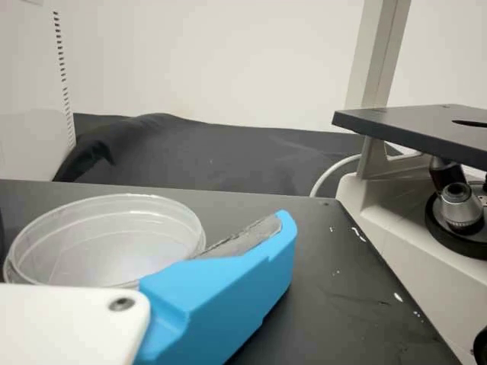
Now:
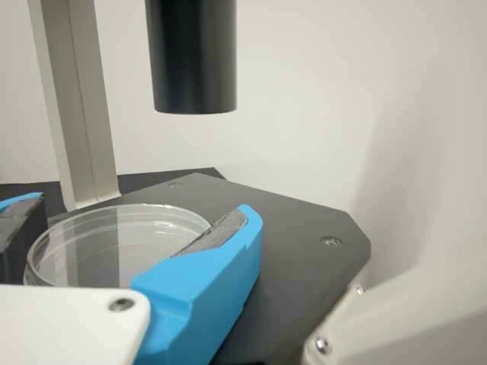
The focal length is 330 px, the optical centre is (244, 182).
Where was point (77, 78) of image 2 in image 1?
out of view
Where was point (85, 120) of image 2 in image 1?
[394, 26]
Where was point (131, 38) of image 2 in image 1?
out of view
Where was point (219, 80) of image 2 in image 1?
out of view
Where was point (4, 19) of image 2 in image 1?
out of view
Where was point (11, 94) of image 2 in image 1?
[216, 30]
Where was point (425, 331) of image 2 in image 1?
out of view
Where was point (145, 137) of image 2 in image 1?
[317, 83]
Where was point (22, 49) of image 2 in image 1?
out of view
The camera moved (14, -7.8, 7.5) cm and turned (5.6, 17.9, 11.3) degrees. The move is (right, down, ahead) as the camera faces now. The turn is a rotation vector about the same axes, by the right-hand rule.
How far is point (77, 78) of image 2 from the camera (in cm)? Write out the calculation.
Same point in image 1: out of view, so can't triangulate
Depth ≈ 26.5 cm
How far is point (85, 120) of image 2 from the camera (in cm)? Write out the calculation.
Same point in image 1: (394, 26)
Lens distortion: small
Corrected for the turn = (394, 26) rotated by (-5.6, -17.9, -11.3) degrees = (253, 59)
Parallax in x = 253 - 85 = 168 px
Pixels from centre = 253 - 244 = 9 px
Depth = (focal length × move right - pixels from centre × move ahead) / parallax = (330 × 14 - 9 × 7.5) / 168 = (4620 - 67.5) / 168 = 4552.5 / 168 = 27.1 cm
